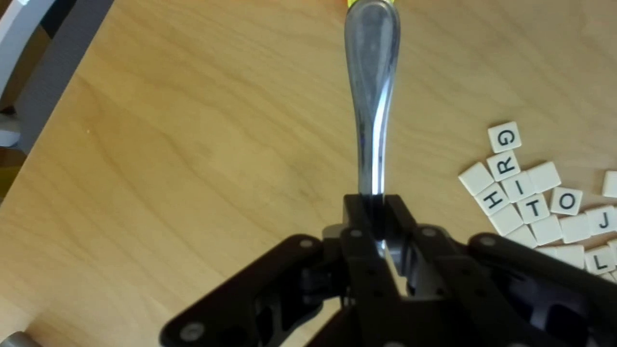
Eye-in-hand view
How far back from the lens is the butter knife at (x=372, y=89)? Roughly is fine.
16 centimetres
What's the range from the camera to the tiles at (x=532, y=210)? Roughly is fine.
26 centimetres
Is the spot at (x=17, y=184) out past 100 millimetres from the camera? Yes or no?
yes
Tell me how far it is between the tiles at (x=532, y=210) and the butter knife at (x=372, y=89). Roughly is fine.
18 centimetres
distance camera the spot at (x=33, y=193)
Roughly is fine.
29 centimetres
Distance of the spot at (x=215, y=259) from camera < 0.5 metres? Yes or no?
yes
